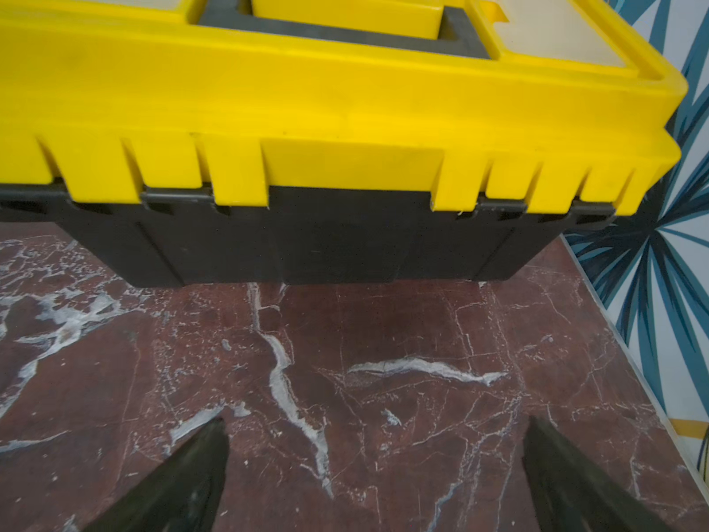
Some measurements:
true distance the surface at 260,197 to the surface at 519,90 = 12.1 cm
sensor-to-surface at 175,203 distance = 14.5 cm
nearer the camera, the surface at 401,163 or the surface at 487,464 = The surface at 401,163
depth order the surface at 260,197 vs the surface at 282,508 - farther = The surface at 282,508
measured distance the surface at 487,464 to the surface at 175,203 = 24.9 cm
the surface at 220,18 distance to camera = 12.3 cm
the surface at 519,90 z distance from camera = 12.3 cm
